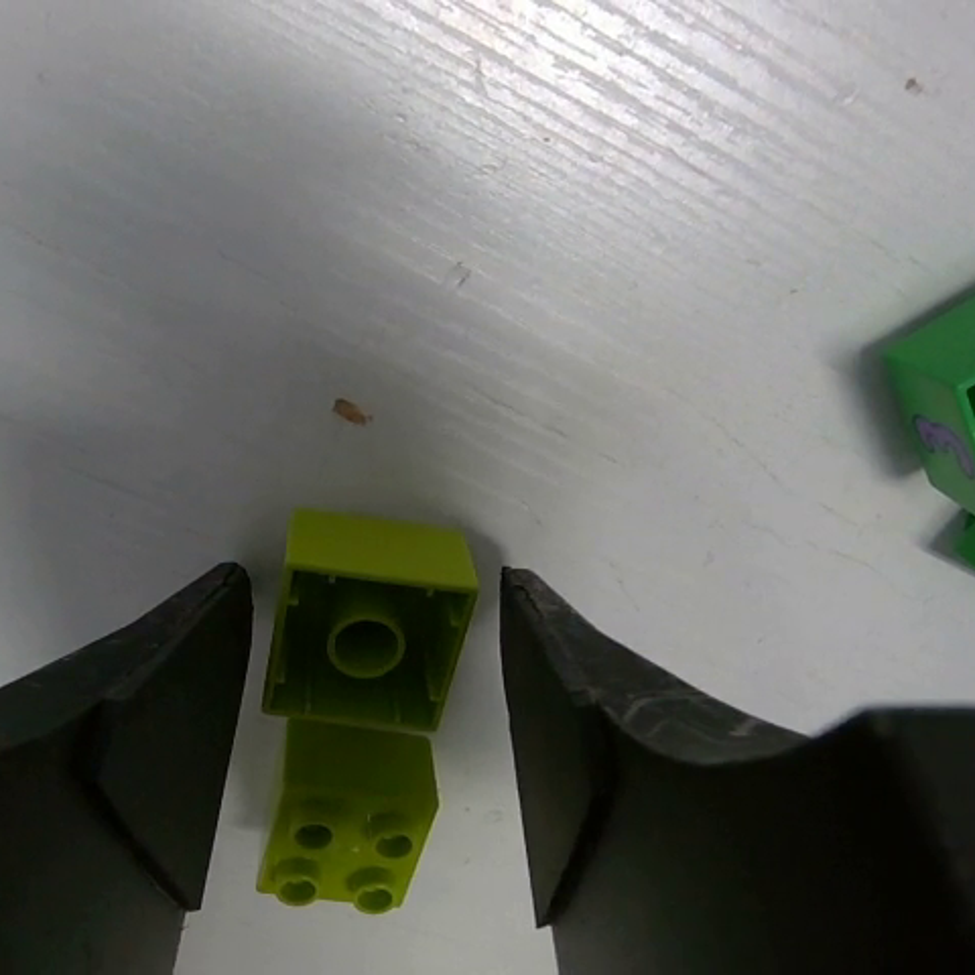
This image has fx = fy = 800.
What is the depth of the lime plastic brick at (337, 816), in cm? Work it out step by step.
True span ≈ 3.0 cm
Edge pixels: (278, 806), (426, 833)
Span in pixels = √((426 − 278)² + (833 − 806)²) = 150 px
Depth = focal length × true span ÷ span in pixels = 800 × 3.0 ÷ 150 = 16.0 cm
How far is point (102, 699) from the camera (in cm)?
8.4
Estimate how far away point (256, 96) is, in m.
0.116
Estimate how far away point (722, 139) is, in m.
0.123
